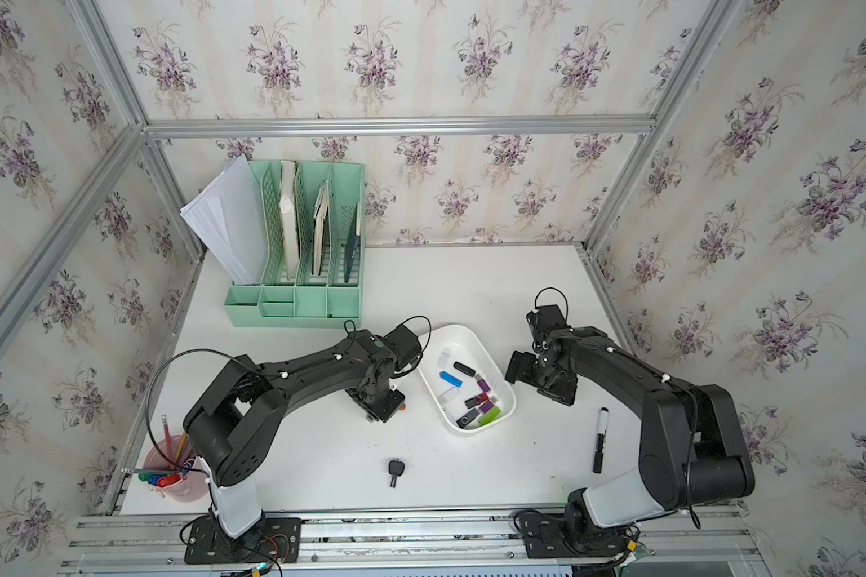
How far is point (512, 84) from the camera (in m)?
0.940
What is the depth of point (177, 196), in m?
1.093
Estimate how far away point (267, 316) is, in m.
1.037
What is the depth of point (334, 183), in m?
1.077
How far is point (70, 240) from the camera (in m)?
0.712
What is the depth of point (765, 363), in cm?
73.5
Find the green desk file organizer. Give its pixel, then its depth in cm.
(314, 210), 100.8 cm
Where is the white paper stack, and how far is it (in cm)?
(227, 214), 96.5 cm
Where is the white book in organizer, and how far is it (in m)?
(287, 204), 0.941 m
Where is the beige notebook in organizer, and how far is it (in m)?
(320, 237), 1.043 m
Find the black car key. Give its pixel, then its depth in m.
(395, 467), 0.795 m
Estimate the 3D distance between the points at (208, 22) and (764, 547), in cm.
142.9
